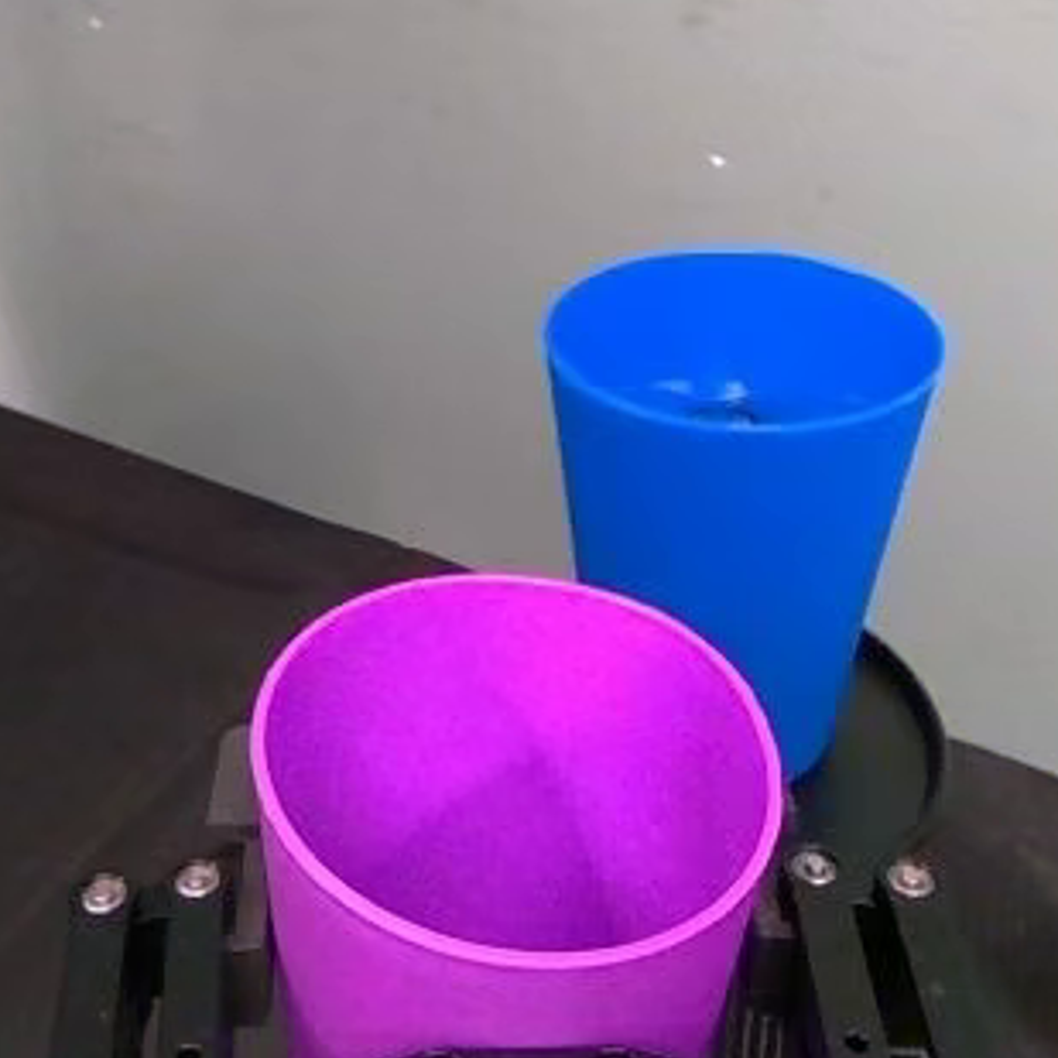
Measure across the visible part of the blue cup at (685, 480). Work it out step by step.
Physical size ≈ 5.4 cm
Endpoints: (558, 442), (889, 543)
Apparent size = √((889 − 558)² + (543 − 442)²) = 346 px
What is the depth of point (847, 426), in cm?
19.0
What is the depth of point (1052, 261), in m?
0.583
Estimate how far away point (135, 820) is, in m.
0.360
